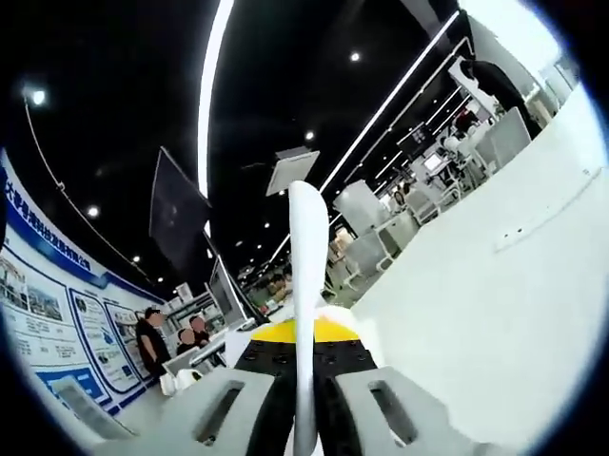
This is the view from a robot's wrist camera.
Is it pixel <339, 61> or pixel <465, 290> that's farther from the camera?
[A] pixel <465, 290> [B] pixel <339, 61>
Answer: [B] pixel <339, 61>
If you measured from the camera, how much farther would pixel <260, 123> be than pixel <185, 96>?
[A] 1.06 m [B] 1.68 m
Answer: [A] 1.06 m
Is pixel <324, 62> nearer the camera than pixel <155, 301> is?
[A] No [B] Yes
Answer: [B] Yes
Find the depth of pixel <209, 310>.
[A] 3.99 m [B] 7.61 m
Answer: [A] 3.99 m
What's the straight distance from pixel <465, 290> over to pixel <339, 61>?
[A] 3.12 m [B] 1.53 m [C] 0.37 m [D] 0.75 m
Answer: [A] 3.12 m
